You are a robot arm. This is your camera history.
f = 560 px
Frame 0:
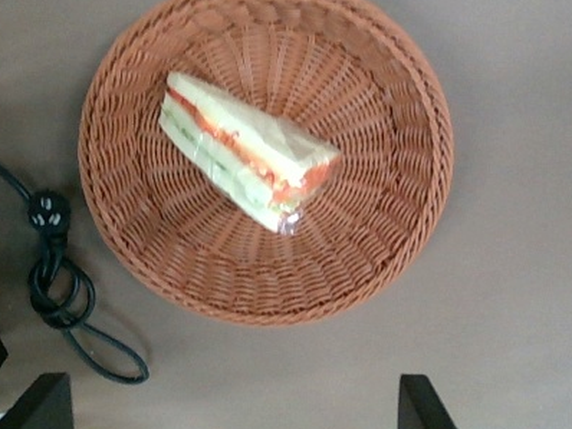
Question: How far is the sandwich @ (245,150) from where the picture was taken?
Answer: about 15.1 in

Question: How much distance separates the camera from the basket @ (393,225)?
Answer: about 19.1 in

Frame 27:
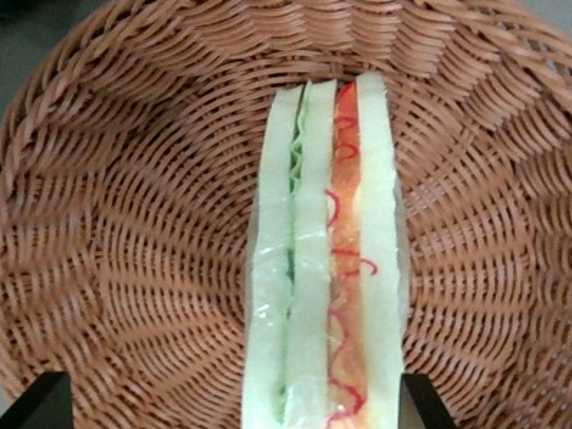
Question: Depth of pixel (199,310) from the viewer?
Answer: about 11.1 in

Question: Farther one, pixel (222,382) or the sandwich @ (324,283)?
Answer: pixel (222,382)

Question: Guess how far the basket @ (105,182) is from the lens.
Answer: about 10.7 in

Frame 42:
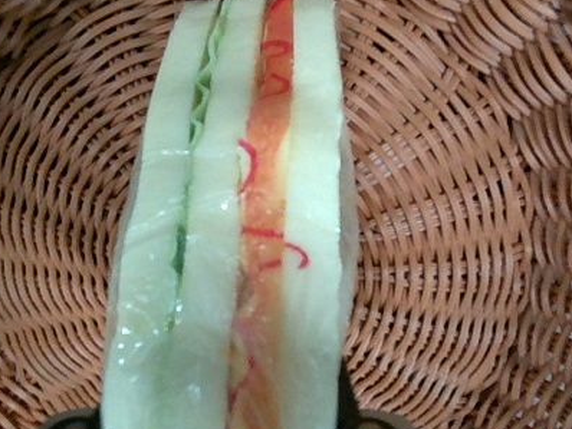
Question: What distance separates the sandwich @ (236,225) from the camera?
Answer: about 4.9 in

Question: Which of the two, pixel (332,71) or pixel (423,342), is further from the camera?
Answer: pixel (423,342)

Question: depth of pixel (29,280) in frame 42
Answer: about 8.6 in

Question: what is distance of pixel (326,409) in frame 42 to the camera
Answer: about 4.4 in

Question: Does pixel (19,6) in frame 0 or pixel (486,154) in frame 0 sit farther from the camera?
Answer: pixel (486,154) in frame 0

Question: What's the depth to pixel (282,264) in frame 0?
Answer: about 20.6 in

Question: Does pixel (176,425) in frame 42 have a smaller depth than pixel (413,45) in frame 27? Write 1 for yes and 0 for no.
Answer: 1

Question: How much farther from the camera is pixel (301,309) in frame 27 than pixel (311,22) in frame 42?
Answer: 1.4 in

